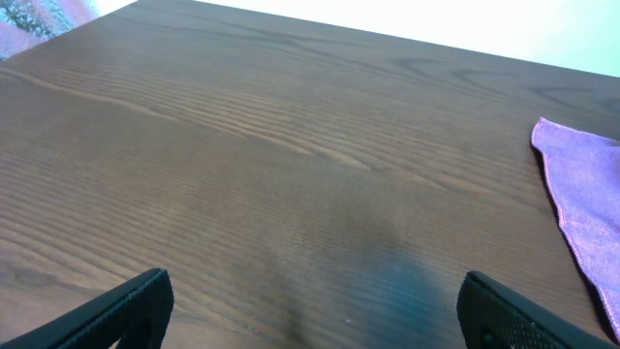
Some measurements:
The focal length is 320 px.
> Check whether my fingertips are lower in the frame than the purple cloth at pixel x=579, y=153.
Yes.
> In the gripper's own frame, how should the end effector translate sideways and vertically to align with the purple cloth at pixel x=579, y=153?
Right: 30.6 centimetres, down: 6.3 centimetres.
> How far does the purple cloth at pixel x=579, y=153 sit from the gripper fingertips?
~40.7 centimetres.
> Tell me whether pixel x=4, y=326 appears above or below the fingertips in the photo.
Below.
